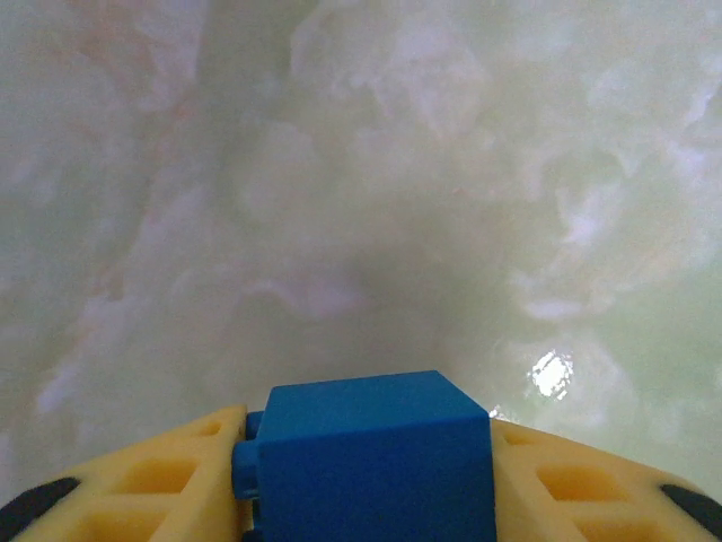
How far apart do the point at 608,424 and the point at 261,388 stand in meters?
0.097

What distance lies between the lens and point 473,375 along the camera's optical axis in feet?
0.400

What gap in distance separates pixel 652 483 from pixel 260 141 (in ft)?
0.365

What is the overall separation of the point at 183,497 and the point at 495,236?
0.097 m

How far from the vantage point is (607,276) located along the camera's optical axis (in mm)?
124

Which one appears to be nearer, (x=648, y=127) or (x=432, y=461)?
(x=432, y=461)

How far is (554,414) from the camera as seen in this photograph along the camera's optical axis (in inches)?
4.84

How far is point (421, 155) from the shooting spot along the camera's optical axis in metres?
0.123

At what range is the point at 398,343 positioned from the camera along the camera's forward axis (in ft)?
0.397

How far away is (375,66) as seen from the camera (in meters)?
0.122

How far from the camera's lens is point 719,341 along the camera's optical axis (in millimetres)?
126

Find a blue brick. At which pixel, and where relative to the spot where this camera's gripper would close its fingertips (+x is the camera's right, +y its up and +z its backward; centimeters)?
(372, 475), offset (0.1, -0.2, 2.6)

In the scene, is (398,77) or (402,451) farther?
(398,77)

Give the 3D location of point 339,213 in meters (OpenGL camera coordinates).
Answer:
(-0.006, 0.015, -0.121)

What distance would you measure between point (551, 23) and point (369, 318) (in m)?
0.099

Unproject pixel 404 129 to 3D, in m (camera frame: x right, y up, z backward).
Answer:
(0.012, 0.039, -0.122)

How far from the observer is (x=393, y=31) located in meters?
0.123
